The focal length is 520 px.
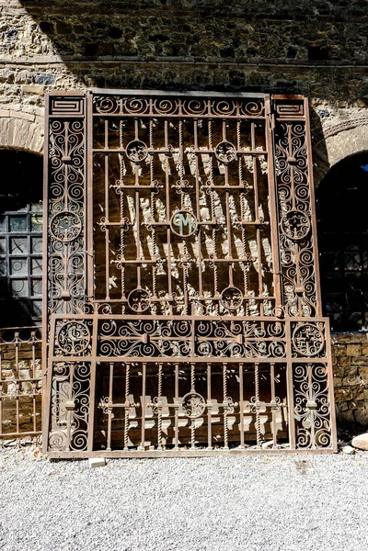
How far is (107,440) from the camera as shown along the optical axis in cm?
437

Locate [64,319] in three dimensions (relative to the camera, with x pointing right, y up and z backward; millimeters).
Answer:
(-1017, -373, -4434)

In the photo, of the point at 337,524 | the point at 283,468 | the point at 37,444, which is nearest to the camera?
the point at 337,524

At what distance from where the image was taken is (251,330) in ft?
14.9

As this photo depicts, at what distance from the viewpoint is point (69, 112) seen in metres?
4.78

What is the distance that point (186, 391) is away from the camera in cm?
488

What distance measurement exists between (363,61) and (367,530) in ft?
14.9

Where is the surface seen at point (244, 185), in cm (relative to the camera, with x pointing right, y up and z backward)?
(58, 87, -500)

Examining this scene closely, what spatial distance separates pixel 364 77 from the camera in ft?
17.7

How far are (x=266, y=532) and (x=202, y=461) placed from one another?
4.08 feet

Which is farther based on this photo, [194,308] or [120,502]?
[194,308]

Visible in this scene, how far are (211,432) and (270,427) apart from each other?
2.62 ft

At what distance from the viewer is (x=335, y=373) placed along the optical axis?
5266 mm

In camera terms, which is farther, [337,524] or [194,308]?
[194,308]

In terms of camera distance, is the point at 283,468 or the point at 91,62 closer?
the point at 283,468

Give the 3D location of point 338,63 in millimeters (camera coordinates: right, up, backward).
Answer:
(1592, 2191, -5367)

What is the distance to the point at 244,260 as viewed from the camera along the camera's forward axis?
15.7ft

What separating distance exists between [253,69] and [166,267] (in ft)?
7.29

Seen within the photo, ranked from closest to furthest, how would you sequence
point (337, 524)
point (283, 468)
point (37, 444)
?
point (337, 524)
point (283, 468)
point (37, 444)

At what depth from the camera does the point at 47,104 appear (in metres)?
4.77

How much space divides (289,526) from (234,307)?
2.18m

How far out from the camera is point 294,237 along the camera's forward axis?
191 inches

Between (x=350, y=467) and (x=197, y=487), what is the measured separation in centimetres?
124
